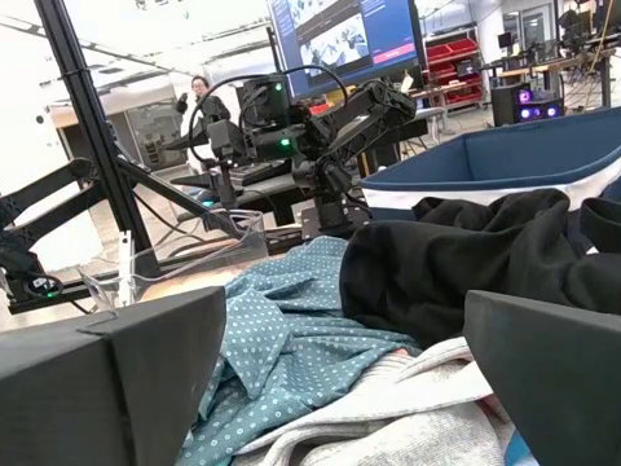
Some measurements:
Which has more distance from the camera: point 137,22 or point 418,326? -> point 137,22
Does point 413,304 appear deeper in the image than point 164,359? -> Yes.
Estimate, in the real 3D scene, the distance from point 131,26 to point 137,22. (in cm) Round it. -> 8
